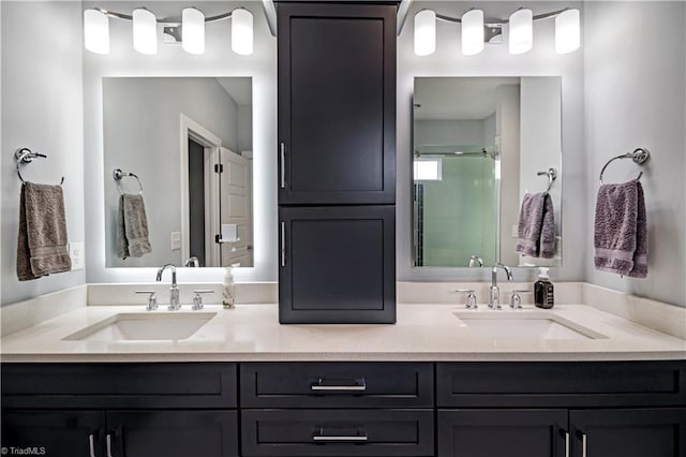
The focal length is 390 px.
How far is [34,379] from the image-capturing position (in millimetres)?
1266

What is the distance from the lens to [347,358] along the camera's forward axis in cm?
125

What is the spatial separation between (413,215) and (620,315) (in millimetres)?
967

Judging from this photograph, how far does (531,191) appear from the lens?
191 cm

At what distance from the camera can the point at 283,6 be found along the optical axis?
153cm

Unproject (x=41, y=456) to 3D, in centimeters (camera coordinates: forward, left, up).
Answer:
(129, 99, -75)

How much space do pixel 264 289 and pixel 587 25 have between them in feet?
6.60

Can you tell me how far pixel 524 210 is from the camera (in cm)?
191

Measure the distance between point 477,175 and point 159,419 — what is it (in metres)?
1.64

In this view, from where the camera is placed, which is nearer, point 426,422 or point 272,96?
point 426,422

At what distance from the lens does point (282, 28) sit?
1.53m

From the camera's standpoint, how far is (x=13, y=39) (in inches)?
58.7

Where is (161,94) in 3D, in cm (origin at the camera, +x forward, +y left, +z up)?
(191, 88, 65)

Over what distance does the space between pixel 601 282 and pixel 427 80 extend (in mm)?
1241

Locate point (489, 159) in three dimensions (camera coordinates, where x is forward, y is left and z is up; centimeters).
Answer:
(189, -70, 33)

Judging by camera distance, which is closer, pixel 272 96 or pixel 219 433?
pixel 219 433

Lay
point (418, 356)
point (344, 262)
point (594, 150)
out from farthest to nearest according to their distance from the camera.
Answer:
point (594, 150), point (344, 262), point (418, 356)

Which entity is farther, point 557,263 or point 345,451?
point 557,263

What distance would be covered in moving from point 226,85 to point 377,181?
0.94 metres

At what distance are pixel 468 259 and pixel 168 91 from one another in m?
1.68

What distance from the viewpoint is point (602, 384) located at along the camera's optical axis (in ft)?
4.16

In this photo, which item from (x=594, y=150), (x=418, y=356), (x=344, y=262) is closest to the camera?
(x=418, y=356)

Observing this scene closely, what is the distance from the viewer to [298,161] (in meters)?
1.54
